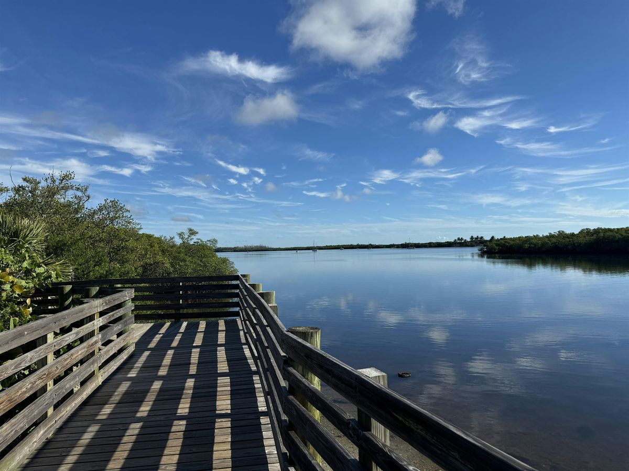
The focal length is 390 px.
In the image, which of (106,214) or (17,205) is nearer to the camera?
(17,205)

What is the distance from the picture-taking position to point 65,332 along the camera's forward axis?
6621 millimetres

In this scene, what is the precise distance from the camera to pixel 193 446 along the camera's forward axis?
13.7 feet

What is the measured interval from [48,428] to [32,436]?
38cm

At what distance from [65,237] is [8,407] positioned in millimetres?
15021

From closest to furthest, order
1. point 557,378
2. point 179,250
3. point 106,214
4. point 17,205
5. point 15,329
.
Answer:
1. point 15,329
2. point 557,378
3. point 17,205
4. point 106,214
5. point 179,250

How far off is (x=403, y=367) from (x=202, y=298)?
30.9ft

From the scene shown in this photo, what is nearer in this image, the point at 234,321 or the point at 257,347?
the point at 257,347

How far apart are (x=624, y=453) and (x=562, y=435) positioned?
1384 millimetres

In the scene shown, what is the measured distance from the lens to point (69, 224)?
19.9 m

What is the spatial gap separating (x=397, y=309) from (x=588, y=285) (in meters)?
28.6

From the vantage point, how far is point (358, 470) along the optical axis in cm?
208

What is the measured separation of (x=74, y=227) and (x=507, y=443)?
20.7m

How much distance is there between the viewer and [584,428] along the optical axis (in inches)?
456

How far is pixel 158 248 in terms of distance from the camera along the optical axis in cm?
3588

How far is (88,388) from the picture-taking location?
18.7 feet

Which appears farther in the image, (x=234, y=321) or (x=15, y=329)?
(x=234, y=321)

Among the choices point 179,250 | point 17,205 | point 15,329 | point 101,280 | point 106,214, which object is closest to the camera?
point 15,329

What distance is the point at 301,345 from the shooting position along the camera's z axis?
124 inches

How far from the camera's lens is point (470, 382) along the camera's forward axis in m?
15.1

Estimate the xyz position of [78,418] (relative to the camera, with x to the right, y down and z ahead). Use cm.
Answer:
(-300, 233, 497)

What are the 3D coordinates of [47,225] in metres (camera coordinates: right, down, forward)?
(-11.72, -0.43, 17.19)

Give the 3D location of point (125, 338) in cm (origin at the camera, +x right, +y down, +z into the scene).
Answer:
(-378, 207, 782)
